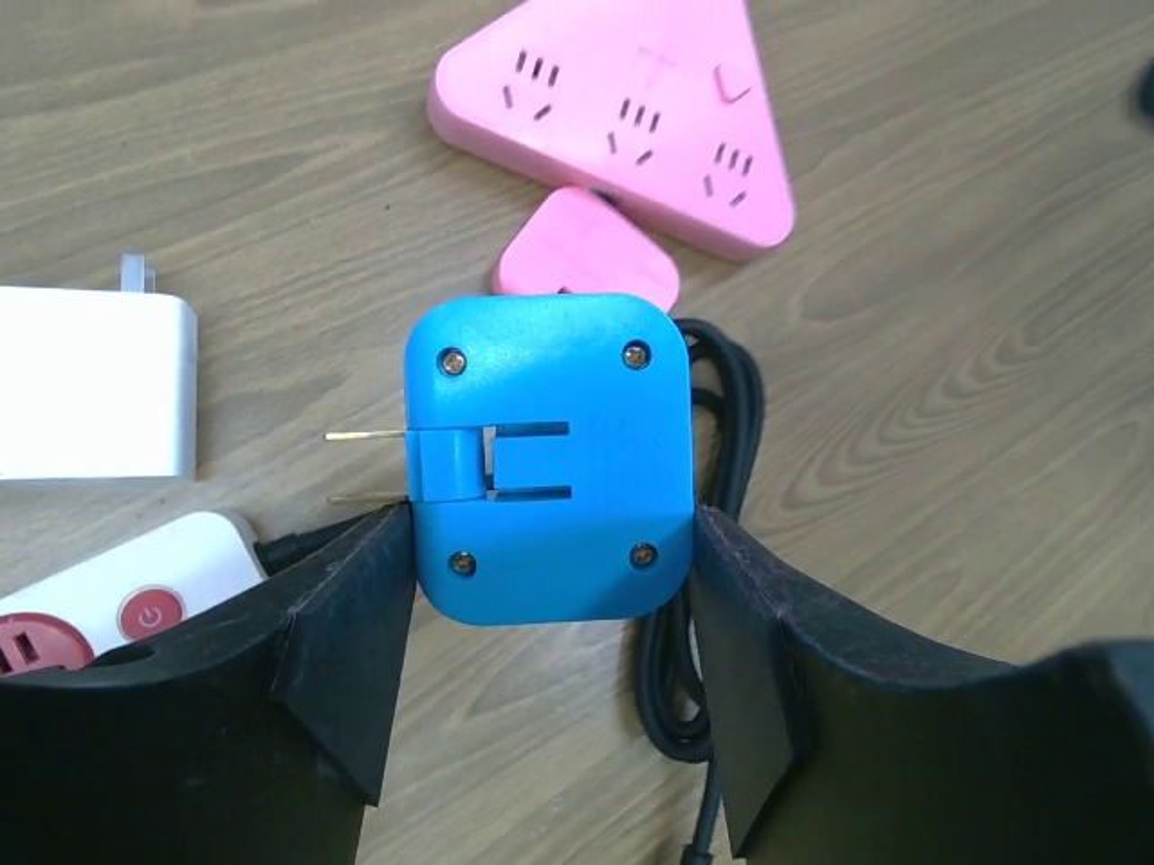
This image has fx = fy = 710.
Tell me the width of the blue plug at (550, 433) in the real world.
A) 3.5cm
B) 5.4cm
B) 5.4cm
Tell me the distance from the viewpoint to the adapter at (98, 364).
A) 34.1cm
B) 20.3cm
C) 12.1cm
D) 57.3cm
B) 20.3cm
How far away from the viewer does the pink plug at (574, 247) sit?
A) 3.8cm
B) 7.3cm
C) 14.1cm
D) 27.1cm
D) 27.1cm
